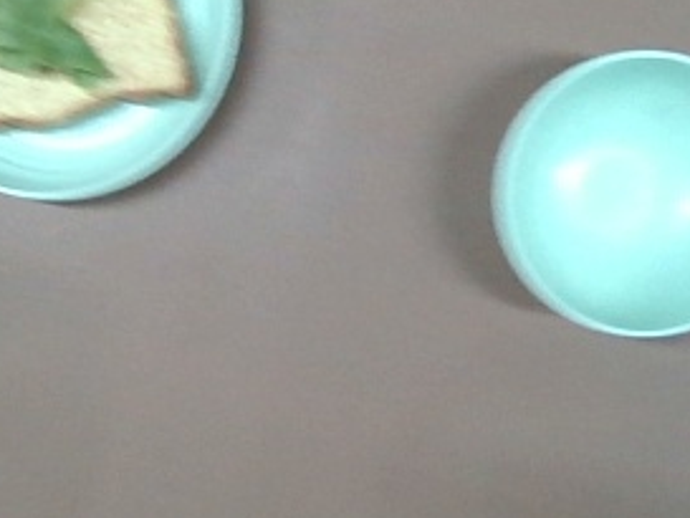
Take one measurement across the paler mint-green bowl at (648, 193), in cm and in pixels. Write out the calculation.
Physical span ≈ 13.6 cm
Opposite edges: (645, 51), (645, 337)
Span in the image = 337 - 51 = 286 px
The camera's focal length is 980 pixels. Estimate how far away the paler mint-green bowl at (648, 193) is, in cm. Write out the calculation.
Distance from the camera = focal length · physical span / span in the image = 980 · 13.6 / 286 = 46.6 cm
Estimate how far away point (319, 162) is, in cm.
52.9
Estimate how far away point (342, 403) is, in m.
0.530
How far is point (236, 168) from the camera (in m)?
0.533
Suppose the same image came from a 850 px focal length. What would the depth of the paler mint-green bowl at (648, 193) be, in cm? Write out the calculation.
Distance from the camera = focal length · physical span / span in the image = 850 · 13.6 / 286 = 40.4 cm
